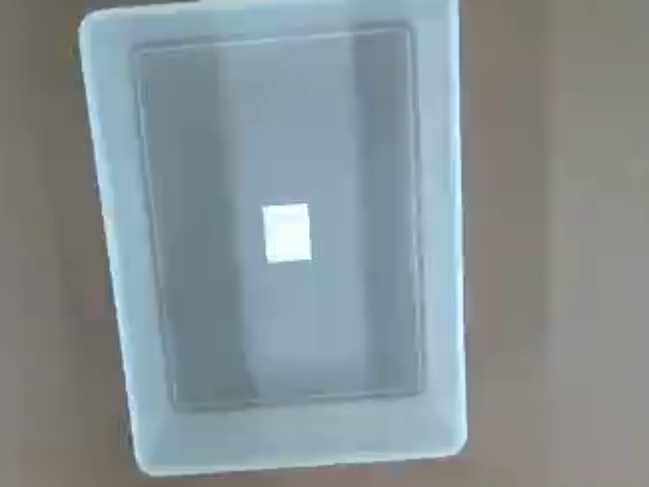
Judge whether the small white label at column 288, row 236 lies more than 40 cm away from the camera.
yes
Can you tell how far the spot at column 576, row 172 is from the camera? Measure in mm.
Somewhere near 615 mm.
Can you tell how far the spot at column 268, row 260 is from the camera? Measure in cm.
61.8 cm or so.
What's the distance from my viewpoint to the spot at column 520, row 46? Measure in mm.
Depth: 599 mm.
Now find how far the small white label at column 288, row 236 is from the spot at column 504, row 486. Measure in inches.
Roughly 11.1 in.
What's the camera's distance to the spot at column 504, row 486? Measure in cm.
Around 65.3 cm.
